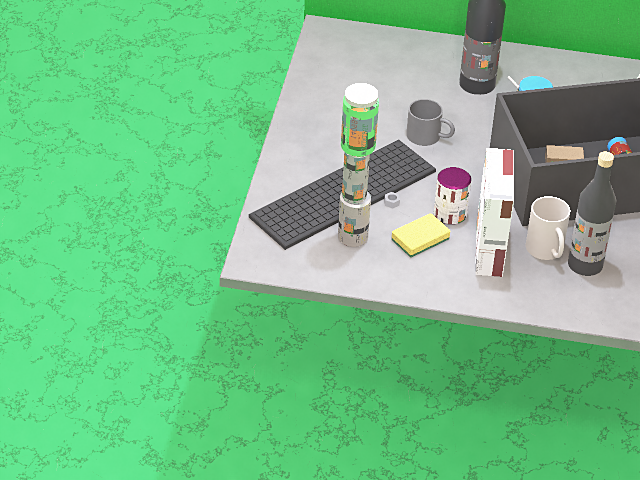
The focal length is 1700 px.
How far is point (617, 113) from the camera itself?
392.4cm

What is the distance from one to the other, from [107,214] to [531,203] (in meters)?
1.418

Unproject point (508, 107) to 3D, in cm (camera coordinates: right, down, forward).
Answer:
(42.5, -29.9, 384.0)

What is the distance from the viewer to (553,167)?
143.52 inches

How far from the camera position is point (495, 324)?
139.43 inches

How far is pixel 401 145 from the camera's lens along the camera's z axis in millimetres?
3911

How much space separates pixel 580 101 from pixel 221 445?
3.850ft

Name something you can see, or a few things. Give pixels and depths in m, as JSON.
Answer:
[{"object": "bottle", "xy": [593, 221], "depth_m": 3.533}, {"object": "mug", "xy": [547, 228], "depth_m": 3.609}]

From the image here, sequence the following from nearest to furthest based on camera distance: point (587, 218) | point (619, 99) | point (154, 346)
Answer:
point (587, 218)
point (619, 99)
point (154, 346)

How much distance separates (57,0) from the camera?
540.0 centimetres

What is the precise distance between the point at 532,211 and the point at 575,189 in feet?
0.471

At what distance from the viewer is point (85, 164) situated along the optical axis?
481.8cm

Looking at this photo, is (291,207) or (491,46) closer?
(291,207)

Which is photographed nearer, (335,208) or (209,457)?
(335,208)

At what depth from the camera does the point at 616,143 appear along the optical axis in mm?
3899

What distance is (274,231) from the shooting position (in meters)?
3.685

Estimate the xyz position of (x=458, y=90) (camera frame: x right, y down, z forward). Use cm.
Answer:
(33.3, -36.0, 409.8)

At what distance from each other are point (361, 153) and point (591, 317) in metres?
0.590
